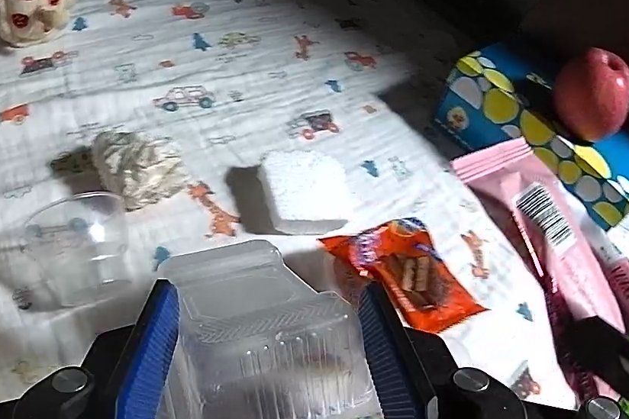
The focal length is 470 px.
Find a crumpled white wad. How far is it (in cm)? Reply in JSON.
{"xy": [137, 167], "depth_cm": 28.4}
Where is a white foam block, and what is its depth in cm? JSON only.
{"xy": [298, 194], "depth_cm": 33.2}
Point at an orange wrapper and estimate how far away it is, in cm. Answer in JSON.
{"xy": [408, 285], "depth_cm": 26.1}
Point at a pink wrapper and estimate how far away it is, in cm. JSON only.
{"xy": [557, 236], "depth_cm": 15.3}
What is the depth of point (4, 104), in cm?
34.4
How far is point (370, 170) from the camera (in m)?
0.402
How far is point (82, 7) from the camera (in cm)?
46.3
